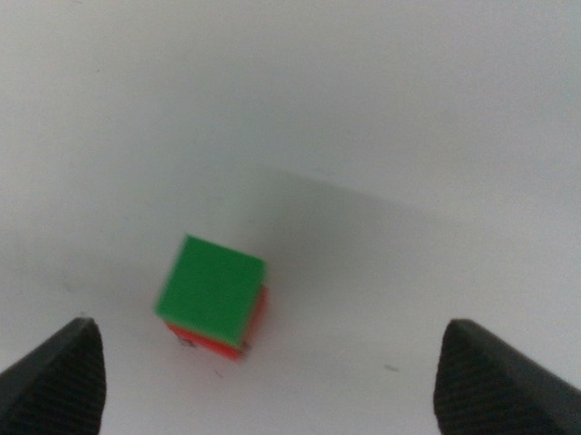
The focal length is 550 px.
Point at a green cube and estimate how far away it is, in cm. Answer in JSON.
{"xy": [210, 285], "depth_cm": 30.0}
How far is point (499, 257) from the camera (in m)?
0.40
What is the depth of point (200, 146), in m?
0.44
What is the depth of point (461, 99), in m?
0.44
